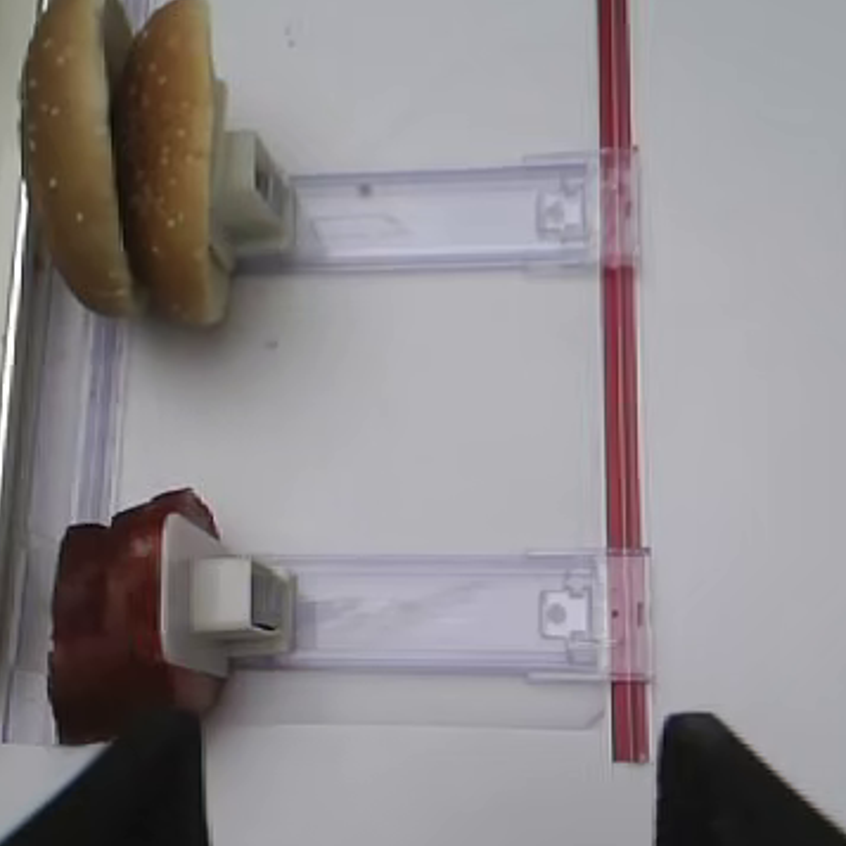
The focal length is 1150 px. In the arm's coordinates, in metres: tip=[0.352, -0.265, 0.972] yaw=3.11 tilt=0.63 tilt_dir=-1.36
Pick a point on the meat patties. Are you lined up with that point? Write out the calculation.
Meat patties: at (119, 612)
Going straight down, the gripper lands at: (556, 768)
Offset right in the picture ~ -0.104 m
Offset up in the picture ~ 0.038 m
Picture right, in the arm's axes = (cos(yaw), sin(yaw)) = (cos(3.11), sin(3.11)) = (-1.000, 0.032)
Picture up, in the arm's axes = (-sin(yaw), cos(yaw)) = (-0.032, -1.000)
Move = offset right * picture right + offset up * picture up = -0.104 * (-1.000, 0.032) + 0.038 * (-0.032, -1.000) = (0.103, -0.041) m
New position = tip + move = (0.352, -0.265) + (0.103, -0.041) = (0.455, -0.306) m
Length of the move = sqrt(0.103**2 + (-0.041)**2) = 0.111 m
Lined up (within 0.02 m)? 0.111 >= 0.02, so no
